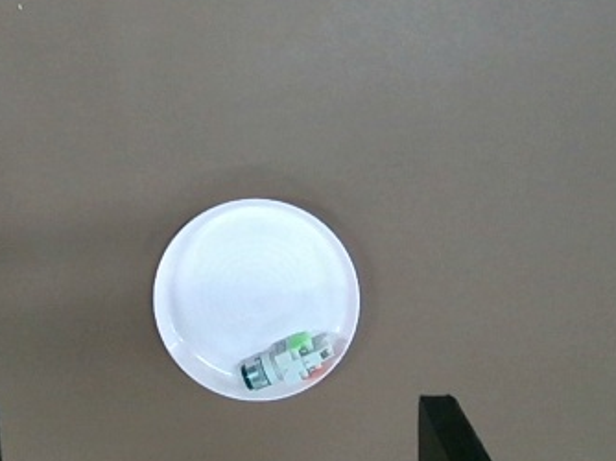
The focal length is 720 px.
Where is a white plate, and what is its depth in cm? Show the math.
Position in the image: (255, 273)
Edges: (154, 299), (358, 299)
Size in the image = 358 - 154 = 204 px
True size ~ 18.4 cm
Distance from the camera = focal length * true size / size in the image = 720 * 18.4 / 204 = 64.9 cm
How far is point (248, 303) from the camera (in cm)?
65.1
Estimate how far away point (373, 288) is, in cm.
64.8
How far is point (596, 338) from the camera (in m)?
0.642
